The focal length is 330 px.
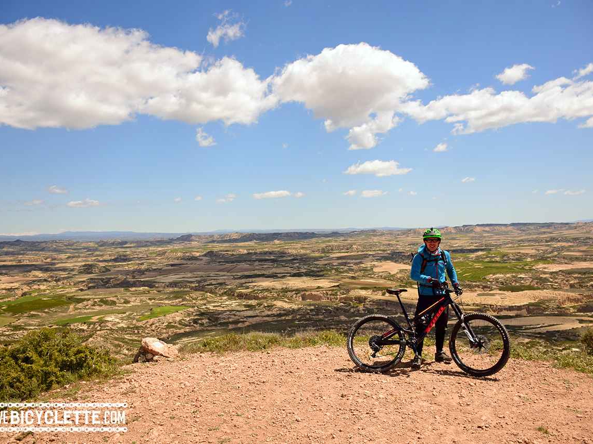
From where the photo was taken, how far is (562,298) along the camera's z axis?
196ft

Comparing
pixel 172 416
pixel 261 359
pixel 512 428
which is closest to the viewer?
pixel 512 428

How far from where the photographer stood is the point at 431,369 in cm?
830

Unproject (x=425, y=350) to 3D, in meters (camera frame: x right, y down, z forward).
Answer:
(4.06, 4.08, 10.24)

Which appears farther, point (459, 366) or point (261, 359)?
point (261, 359)

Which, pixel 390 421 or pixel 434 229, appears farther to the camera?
pixel 434 229

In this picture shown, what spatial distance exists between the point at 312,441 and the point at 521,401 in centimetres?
437

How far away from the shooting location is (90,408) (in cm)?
741

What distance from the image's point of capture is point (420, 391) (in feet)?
22.9

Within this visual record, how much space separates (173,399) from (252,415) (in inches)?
87.5

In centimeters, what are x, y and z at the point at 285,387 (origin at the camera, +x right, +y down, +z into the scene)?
(-26, 390, 766)

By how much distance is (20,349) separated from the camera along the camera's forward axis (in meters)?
10.5

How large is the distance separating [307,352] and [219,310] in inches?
2237

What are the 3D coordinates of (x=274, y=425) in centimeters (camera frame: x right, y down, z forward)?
(-41, 374, 596)

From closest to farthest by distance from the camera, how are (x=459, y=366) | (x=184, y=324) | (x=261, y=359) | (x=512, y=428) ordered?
(x=512, y=428)
(x=459, y=366)
(x=261, y=359)
(x=184, y=324)

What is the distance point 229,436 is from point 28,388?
652cm

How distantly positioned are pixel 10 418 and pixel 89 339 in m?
35.4

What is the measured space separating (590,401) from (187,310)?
209 feet

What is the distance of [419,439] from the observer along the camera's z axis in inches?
209

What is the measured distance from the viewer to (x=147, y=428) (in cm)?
624

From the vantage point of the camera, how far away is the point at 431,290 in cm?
800

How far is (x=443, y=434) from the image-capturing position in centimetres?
542

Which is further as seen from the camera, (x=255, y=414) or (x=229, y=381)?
(x=229, y=381)
